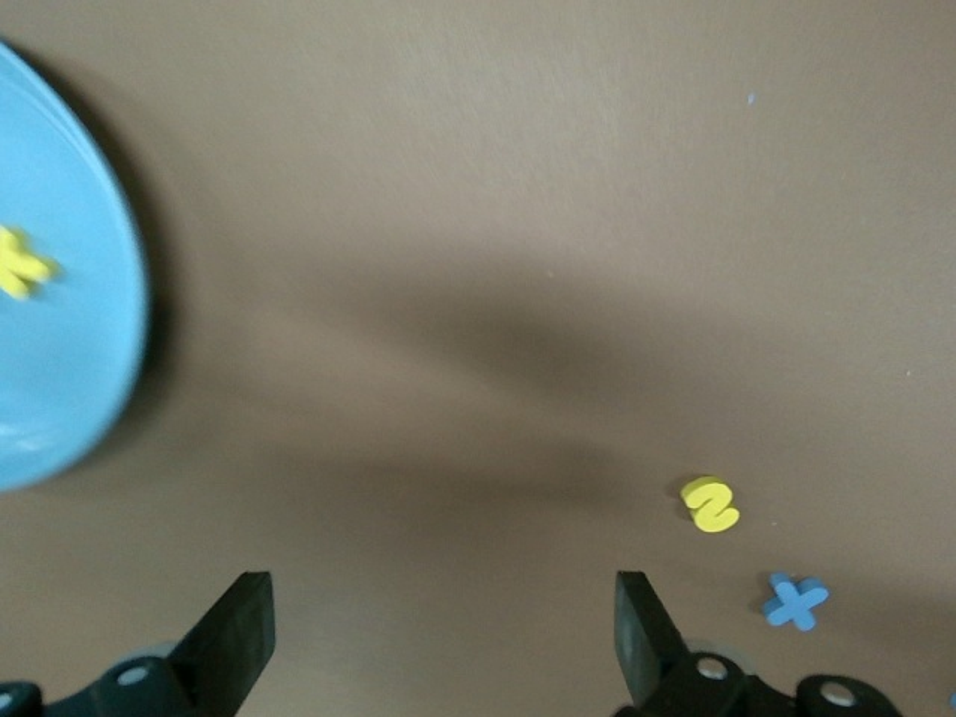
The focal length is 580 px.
Prompt: Estimate how far from the lens the blue plate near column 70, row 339 is. (Unit: metres)
Response: about 0.246 m

Prompt: Horizontal and vertical move so the jaws point at the blue plate (metres)?
Response: 0.166 m left, 0.066 m up

